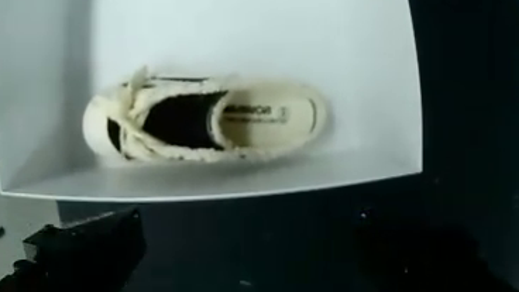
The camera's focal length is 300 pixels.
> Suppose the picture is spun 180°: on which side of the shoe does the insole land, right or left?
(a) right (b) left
b
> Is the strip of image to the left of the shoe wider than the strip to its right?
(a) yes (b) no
b
